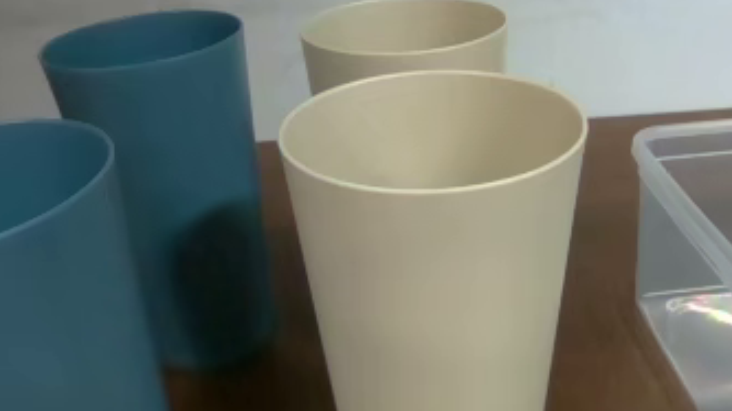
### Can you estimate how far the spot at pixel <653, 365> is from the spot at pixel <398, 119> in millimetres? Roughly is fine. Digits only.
198

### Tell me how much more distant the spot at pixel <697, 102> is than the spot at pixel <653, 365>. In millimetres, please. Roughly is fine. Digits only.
269

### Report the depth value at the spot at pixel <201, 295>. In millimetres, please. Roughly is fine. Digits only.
350

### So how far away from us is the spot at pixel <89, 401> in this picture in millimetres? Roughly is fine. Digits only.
205

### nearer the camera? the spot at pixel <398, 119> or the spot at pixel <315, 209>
spot at pixel <315, 209>

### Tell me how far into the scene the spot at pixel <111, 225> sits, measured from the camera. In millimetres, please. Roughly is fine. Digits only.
200

